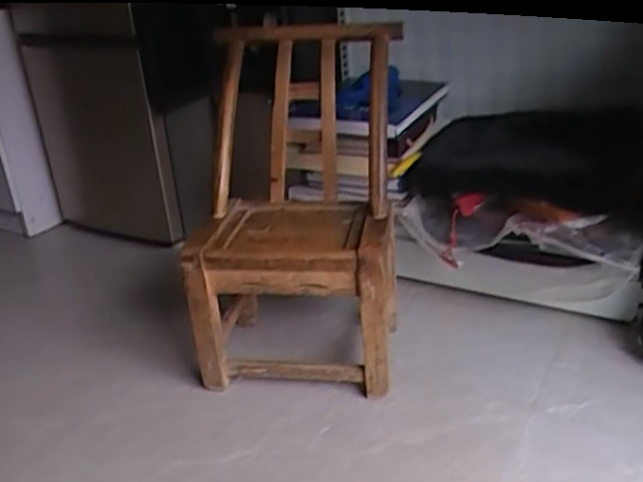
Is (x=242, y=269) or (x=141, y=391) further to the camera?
(x=141, y=391)

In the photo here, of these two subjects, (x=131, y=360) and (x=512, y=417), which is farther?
(x=131, y=360)

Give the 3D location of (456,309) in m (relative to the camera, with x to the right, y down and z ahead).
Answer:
(0.304, 0.155, 1.496)

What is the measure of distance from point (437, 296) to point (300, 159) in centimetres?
44.6

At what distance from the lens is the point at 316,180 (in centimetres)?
157.4

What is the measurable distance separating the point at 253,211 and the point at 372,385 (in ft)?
1.36

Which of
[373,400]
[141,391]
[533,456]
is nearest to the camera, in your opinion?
[533,456]

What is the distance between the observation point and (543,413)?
121.1cm

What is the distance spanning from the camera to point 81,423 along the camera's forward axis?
1.39 metres

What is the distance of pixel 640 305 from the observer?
1.37 metres

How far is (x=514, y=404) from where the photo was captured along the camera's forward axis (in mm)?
1234

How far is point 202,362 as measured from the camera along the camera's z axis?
1.34 meters

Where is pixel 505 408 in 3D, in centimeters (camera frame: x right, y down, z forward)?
(33.9, 30.9, 122.7)

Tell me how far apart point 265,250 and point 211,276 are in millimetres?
109

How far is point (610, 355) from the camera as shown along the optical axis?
1.33 m

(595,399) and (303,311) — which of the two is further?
(303,311)

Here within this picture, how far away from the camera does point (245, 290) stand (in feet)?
4.10

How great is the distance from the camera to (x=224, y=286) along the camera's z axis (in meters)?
1.25

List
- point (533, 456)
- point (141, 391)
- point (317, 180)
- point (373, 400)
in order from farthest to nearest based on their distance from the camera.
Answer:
point (317, 180) > point (141, 391) > point (373, 400) > point (533, 456)

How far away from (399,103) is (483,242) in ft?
1.17

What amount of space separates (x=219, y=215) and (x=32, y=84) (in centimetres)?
98.1

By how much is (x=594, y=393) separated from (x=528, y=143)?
0.52 m

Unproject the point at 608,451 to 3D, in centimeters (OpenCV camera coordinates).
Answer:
(48.6, 35.6, 112.6)
